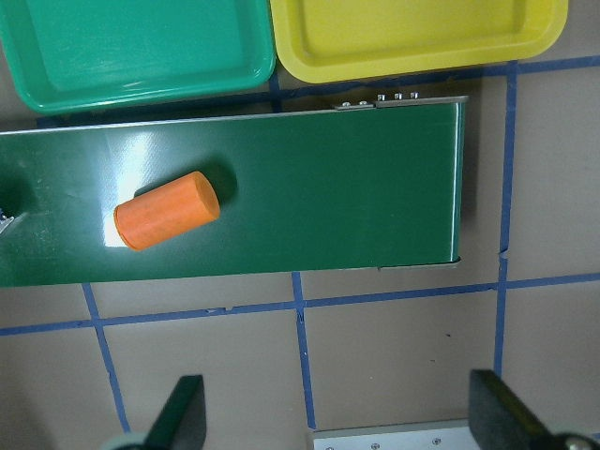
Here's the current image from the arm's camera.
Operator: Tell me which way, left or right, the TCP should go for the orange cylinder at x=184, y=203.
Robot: Left, judging by the image.
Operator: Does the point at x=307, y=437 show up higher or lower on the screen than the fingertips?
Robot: In the image, the point at x=307, y=437 appears lower than the fingertips.
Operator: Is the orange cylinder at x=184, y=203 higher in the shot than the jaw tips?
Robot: Yes.
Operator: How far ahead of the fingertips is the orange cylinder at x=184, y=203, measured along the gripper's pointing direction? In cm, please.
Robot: Close to 22.2 cm.
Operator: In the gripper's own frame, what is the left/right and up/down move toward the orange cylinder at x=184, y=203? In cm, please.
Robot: Go 11.4 cm to the left and 5.2 cm up.
